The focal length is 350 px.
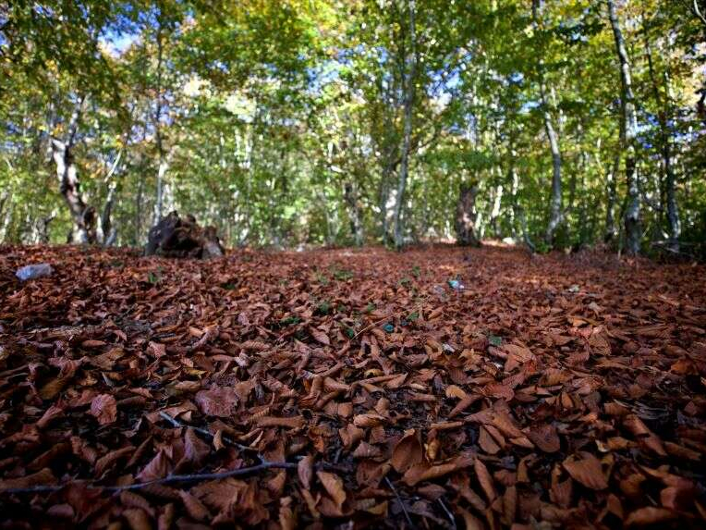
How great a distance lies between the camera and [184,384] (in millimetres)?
2254

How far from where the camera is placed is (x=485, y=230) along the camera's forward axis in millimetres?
25989

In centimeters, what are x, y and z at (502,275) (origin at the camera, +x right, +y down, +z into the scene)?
(248, 17, 590)

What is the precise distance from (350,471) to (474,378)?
109 centimetres

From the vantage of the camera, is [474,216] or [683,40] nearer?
[683,40]

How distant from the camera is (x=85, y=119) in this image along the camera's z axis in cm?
1357

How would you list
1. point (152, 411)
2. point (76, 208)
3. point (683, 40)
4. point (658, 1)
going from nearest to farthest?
point (152, 411) < point (683, 40) < point (658, 1) < point (76, 208)

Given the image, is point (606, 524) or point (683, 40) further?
point (683, 40)

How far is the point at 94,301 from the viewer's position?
3.65 m

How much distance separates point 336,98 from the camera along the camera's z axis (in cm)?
1128

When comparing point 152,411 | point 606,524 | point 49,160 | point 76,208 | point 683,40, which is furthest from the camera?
point 49,160

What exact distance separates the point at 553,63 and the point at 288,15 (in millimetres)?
6951

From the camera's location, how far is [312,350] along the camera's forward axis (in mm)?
2833

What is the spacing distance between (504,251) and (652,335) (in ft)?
29.0

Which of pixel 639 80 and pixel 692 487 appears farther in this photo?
pixel 639 80

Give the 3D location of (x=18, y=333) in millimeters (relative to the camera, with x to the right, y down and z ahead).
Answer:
(-2569, 525, 2713)

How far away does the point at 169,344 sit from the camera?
282 centimetres

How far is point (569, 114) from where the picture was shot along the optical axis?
9.19 metres

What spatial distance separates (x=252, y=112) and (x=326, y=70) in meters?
3.06

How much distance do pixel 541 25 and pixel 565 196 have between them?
29.6 feet

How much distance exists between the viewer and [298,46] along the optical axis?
10.2 metres

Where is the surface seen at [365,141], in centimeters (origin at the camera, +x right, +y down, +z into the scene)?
(54, -540, 1544)

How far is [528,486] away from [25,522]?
195cm
